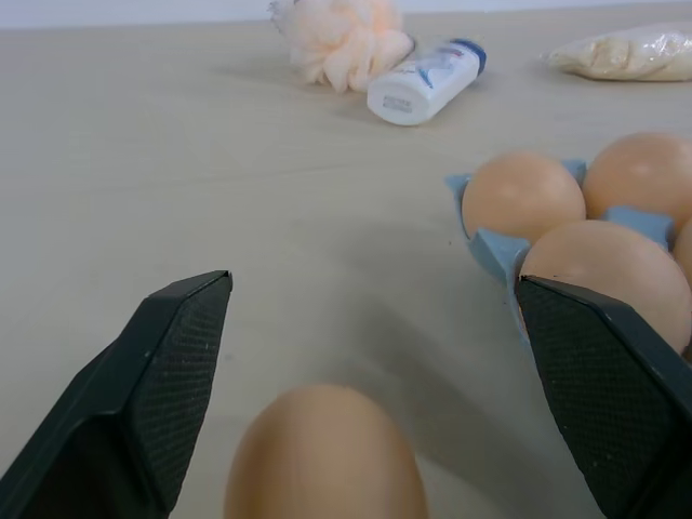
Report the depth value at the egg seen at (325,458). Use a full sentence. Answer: The egg seen at (325,458) appears at a camera distance of 8.0 centimeters.
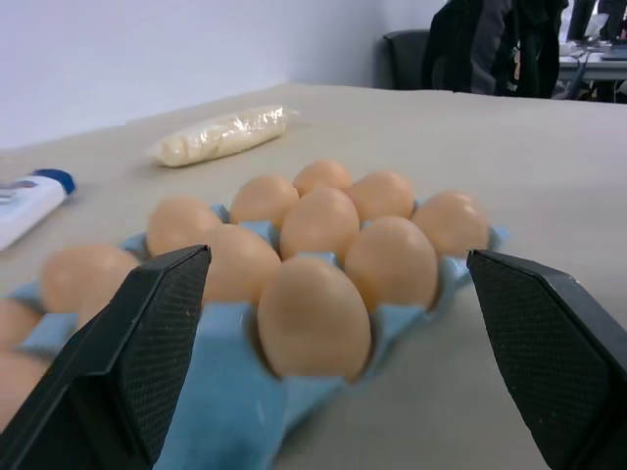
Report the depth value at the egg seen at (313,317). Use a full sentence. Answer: The egg seen at (313,317) appears at a camera distance of 13.4 centimeters.
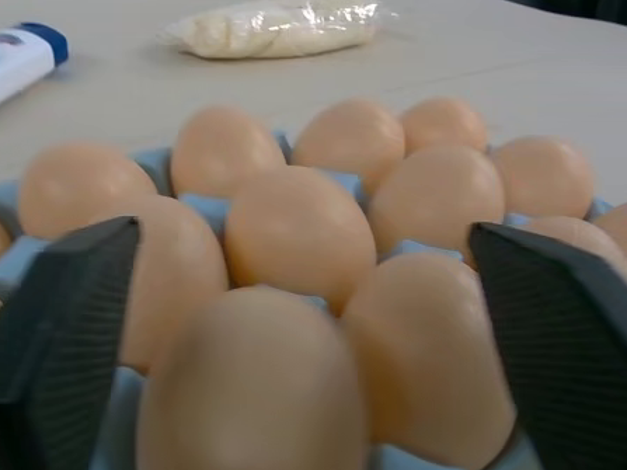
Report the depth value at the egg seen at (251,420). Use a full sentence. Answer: The egg seen at (251,420) appears at a camera distance of 9.0 centimeters.
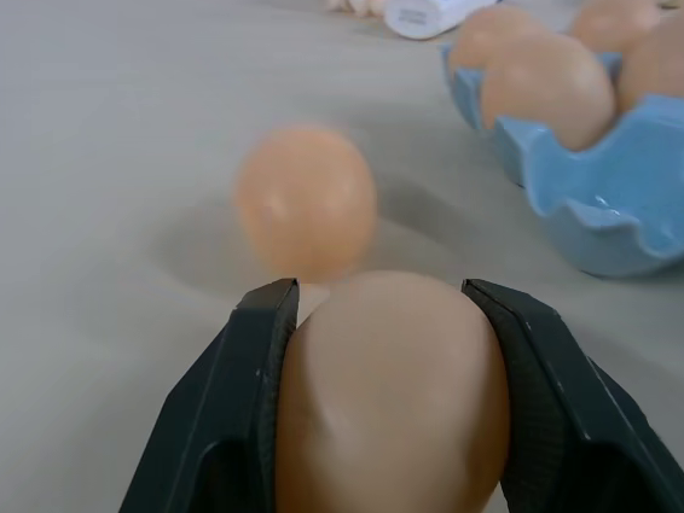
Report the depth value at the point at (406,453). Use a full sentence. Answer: The point at (406,453) appears at a camera distance of 6.5 centimeters.
